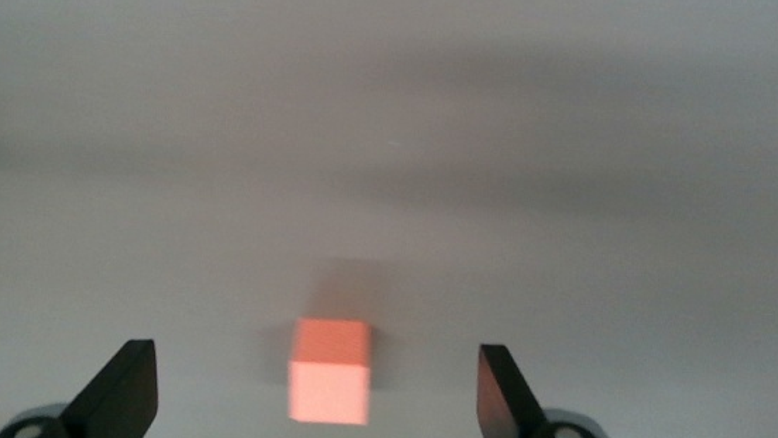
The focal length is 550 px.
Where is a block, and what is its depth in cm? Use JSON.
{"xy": [331, 351], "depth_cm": 46.8}
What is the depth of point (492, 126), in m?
0.433
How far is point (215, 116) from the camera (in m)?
0.431
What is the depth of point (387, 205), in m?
0.458
